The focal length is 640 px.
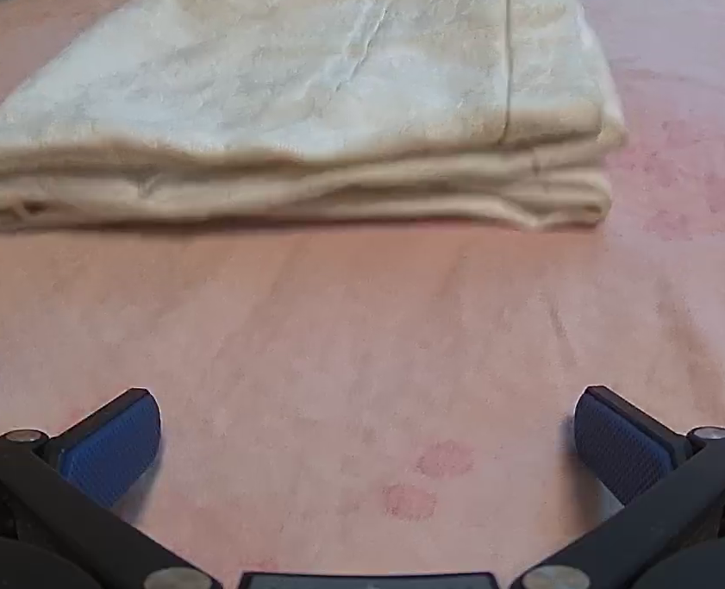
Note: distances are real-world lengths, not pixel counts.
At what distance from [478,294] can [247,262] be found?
0.074m

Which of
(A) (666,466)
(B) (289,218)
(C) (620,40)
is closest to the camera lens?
(A) (666,466)

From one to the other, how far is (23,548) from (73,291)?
0.161 metres

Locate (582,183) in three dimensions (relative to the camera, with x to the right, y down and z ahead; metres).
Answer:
(0.068, -0.034, 0.189)

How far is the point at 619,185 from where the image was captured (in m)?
0.214

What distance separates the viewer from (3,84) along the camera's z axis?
1.221 feet

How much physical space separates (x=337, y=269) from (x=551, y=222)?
0.069 m

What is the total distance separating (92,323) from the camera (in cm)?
19.3

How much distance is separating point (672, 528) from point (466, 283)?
0.403ft

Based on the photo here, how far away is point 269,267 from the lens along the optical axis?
0.203 m

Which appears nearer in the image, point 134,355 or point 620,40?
point 134,355

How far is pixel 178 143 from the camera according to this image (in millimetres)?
204

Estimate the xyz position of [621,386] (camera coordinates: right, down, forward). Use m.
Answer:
(0.063, 0.023, 0.149)

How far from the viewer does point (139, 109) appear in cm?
23.1

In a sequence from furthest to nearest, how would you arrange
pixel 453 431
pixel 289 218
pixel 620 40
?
pixel 620 40 → pixel 289 218 → pixel 453 431

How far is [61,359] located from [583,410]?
14.9 cm

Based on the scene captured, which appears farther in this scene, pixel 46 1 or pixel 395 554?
pixel 46 1

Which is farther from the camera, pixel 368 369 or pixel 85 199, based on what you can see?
pixel 85 199

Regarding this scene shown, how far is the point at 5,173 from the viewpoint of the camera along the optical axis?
0.755 feet

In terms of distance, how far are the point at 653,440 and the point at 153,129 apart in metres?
0.184

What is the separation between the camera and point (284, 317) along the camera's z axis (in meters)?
0.185

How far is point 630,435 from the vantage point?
9.9 cm

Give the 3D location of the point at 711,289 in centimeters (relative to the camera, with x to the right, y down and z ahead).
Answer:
(10.1, 0.0, 16.8)
